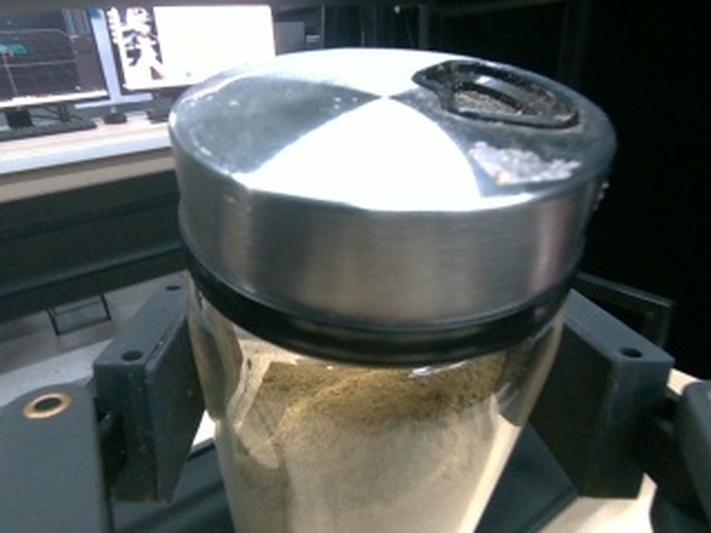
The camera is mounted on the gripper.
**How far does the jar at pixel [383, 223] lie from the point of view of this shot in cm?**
about 5.4 cm

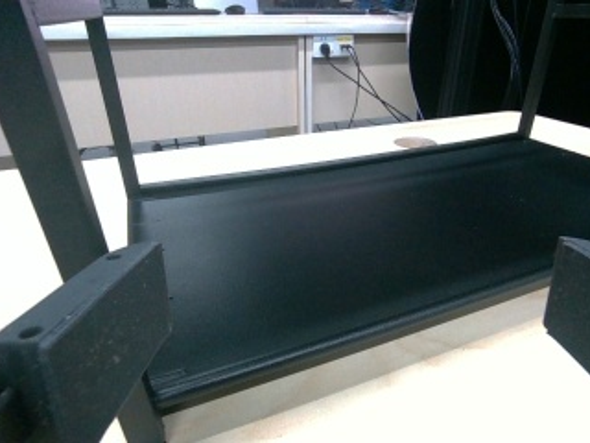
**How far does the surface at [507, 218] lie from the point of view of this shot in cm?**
about 34.0 cm

